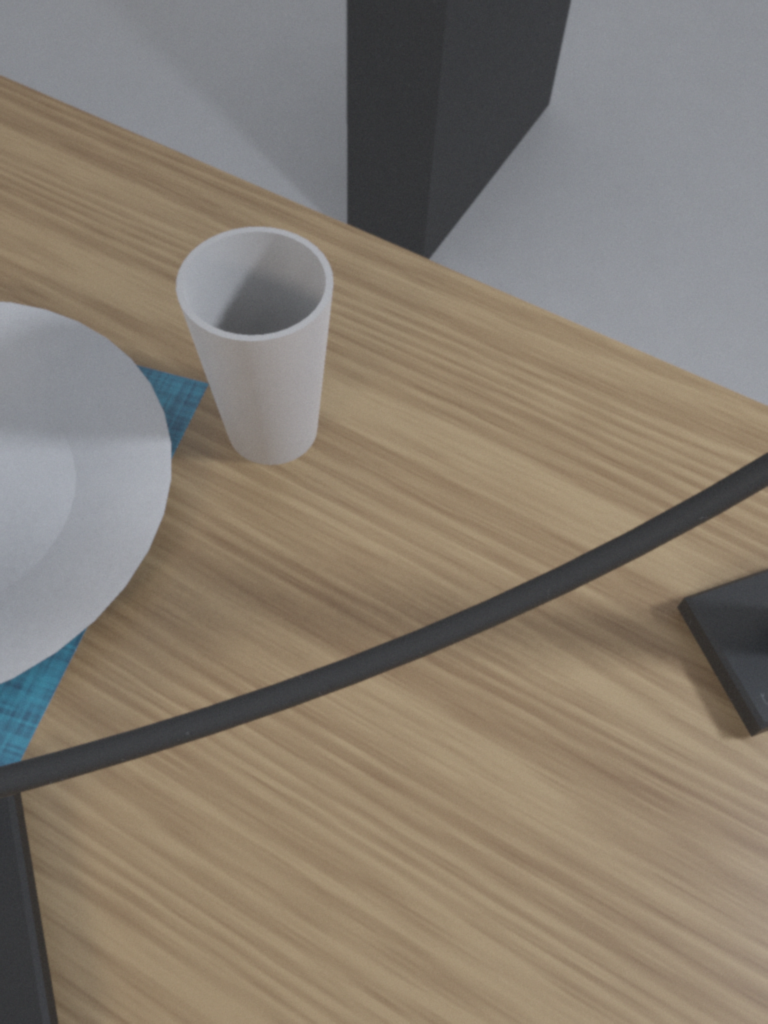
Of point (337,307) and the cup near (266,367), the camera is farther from point (337,307).
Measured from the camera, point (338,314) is five hundred eighteen millimetres away.
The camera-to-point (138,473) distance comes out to four hundred forty-two millimetres.
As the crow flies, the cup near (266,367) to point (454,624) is one hundred eighty-one millimetres.
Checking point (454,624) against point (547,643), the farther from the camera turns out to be point (547,643).
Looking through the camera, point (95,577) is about four hundred twelve millimetres away.
